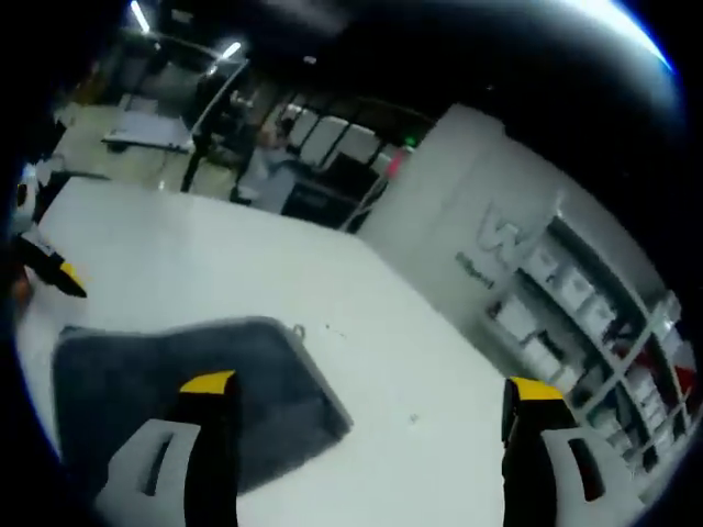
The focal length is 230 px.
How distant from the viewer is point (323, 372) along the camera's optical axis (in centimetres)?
32.0

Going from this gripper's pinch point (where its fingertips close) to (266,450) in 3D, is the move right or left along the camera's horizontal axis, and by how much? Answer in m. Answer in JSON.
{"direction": "left", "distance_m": 0.104}

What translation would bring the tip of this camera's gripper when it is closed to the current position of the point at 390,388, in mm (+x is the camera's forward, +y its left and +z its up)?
(242, -33, -147)

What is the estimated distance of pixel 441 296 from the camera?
7.945 ft

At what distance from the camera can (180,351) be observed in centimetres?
18.2

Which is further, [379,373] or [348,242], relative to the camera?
[348,242]

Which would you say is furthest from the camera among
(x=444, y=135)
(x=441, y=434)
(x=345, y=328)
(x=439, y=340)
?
(x=444, y=135)

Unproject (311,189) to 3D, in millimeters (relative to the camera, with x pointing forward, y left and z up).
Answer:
(2195, 541, 833)

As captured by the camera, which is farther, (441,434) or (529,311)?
(529,311)

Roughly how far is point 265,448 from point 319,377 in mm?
127

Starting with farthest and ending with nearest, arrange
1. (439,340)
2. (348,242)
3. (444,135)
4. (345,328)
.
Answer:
(444,135) → (348,242) → (439,340) → (345,328)

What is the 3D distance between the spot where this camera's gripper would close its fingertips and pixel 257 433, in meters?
0.155

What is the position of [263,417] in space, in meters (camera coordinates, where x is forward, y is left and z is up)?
(0.184, 0.103, -0.146)

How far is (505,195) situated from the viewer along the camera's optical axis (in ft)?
6.631

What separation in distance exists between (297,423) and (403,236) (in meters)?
2.503

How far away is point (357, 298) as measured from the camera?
1.954 ft

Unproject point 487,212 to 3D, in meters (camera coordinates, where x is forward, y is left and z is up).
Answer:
(2.136, -1.266, 0.623)

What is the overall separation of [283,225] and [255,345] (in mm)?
524

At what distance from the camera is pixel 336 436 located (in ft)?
0.730

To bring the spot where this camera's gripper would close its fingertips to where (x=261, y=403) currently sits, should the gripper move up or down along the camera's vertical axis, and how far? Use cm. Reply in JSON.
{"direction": "down", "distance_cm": 8.1}

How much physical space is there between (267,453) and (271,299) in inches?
10.83

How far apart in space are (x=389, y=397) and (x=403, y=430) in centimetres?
6.6

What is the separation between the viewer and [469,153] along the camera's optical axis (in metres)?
2.177

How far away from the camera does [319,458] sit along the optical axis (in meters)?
0.194

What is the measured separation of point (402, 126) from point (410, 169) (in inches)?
49.79

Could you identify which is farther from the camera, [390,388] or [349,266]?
[349,266]

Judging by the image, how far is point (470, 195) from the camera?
220.7 cm
